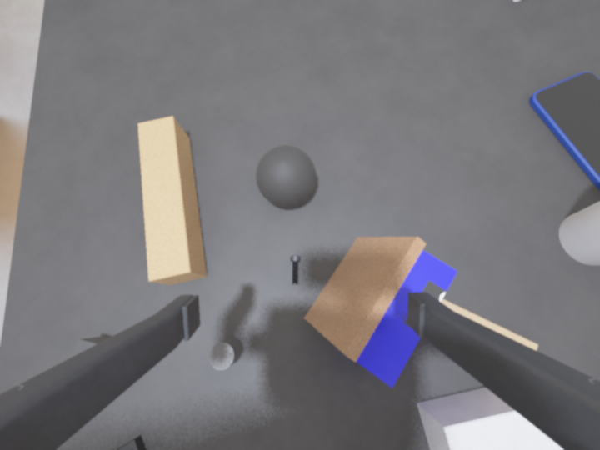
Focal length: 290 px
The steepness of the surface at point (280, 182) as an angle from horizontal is 36°.
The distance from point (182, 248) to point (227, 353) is 3.7 inches.
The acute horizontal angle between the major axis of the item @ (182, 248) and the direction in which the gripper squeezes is 78°.
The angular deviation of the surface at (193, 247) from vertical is 0°.
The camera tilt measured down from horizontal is 74°.
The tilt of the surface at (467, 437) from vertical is 90°.
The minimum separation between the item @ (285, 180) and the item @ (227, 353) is 4.9 inches.
